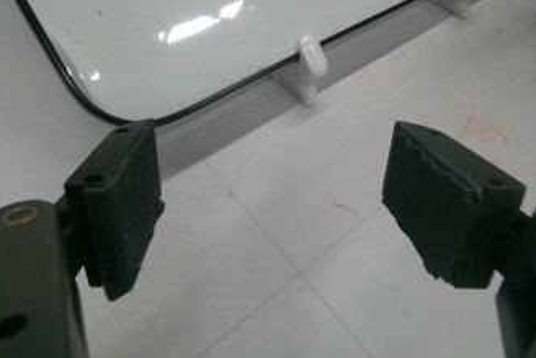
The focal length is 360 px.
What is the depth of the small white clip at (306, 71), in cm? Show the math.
Real span ≈ 3.2 cm
Opposite edges: (293, 93), (321, 47)
Span in the image = √((321 - 293)² + (93 - 47)²) = 54 px
Distance from the camera = focal length × real span / span in the image = 360 × 3.2 / 54 = 21.3 cm
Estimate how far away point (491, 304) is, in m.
0.157
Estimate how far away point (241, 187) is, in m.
0.178
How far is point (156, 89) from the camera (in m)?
0.154
